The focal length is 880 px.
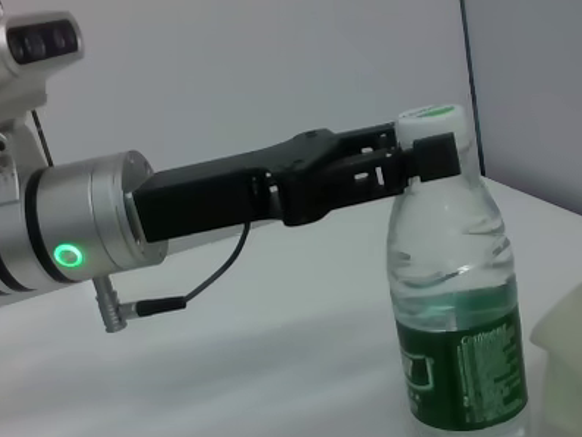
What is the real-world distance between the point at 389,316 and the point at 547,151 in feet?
0.89

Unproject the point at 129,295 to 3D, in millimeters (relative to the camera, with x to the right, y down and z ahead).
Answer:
(-138, 66, 760)

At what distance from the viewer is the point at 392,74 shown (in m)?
0.86

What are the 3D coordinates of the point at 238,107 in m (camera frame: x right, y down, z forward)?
(-0.049, -0.102, 0.827)

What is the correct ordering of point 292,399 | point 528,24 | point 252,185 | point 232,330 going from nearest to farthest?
point 252,185 → point 292,399 → point 232,330 → point 528,24

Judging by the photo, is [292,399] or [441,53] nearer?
[292,399]

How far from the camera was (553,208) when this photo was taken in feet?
2.48

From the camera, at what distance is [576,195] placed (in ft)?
2.52

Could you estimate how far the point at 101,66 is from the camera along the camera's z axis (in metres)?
0.78

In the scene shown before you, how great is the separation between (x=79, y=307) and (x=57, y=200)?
349 mm

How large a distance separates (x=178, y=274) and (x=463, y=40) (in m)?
0.36

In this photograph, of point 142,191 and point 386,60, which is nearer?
point 142,191

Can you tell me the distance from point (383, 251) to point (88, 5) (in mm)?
322

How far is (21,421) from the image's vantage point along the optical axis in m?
0.58

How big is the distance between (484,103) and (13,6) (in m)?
0.44

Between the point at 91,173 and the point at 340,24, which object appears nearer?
the point at 91,173

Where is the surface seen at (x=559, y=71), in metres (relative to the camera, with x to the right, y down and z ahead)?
(0.224, -0.123, 0.745)

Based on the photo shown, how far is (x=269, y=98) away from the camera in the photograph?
83.3 centimetres

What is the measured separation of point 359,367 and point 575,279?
0.17 meters

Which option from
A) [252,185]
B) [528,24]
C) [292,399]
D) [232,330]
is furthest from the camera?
[528,24]

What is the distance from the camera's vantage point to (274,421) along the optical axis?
52.1 centimetres

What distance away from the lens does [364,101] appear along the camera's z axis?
0.86 meters

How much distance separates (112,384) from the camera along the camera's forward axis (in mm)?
608
